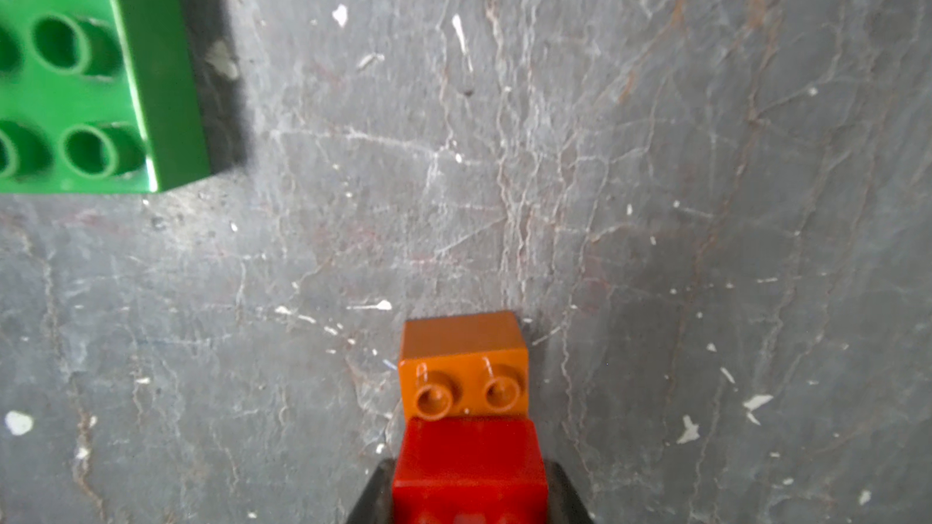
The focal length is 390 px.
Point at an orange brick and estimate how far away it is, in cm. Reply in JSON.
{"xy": [463, 357], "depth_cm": 9.5}
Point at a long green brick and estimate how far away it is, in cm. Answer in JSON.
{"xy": [60, 41], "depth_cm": 6.7}
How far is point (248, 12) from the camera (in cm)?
8.4
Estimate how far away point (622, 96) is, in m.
0.097
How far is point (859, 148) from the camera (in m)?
0.108
